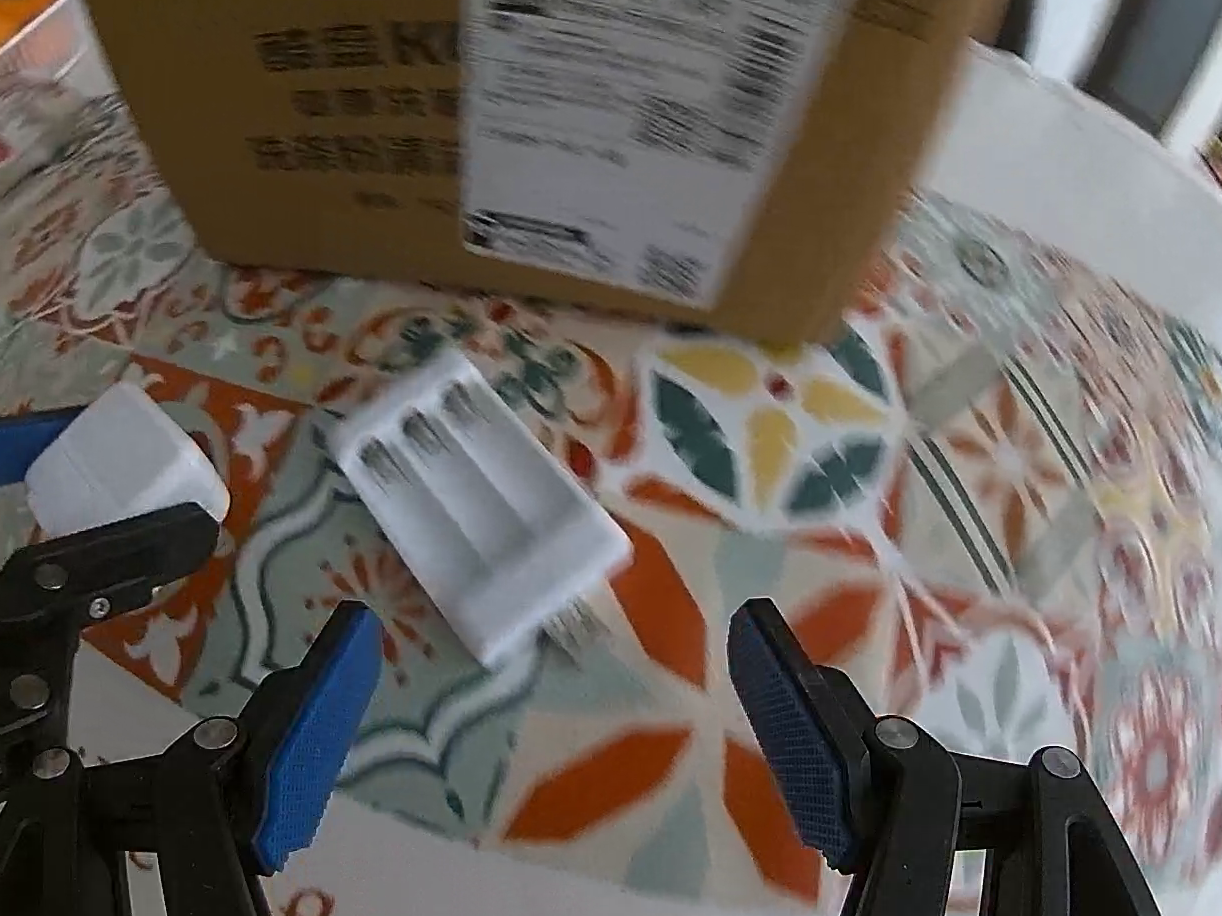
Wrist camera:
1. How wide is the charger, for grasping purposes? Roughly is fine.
about 5 cm
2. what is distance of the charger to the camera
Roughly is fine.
about 16 cm
